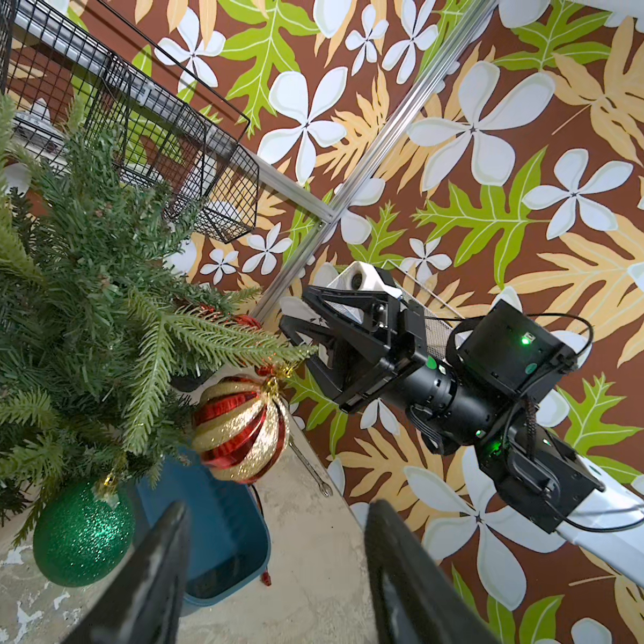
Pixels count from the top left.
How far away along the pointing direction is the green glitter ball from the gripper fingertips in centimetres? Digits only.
7.2
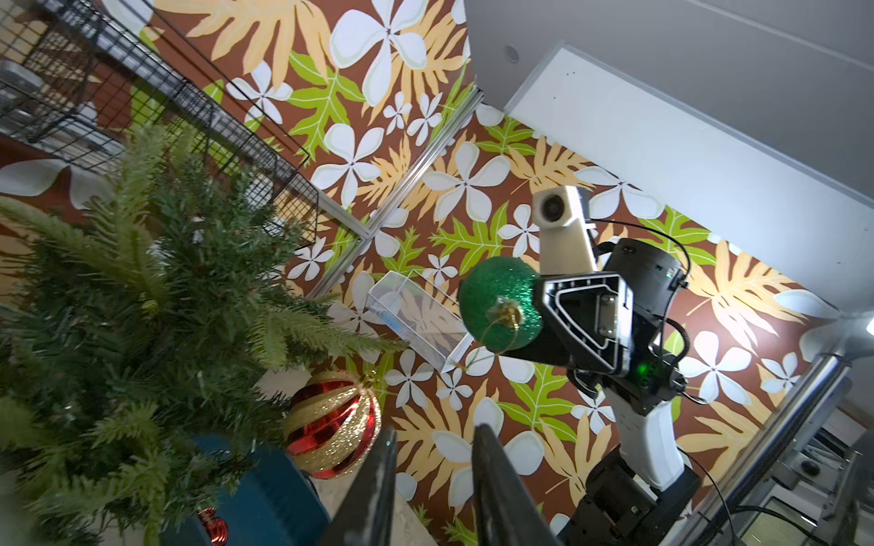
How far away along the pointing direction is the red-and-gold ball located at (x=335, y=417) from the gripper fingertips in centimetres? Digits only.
9.2
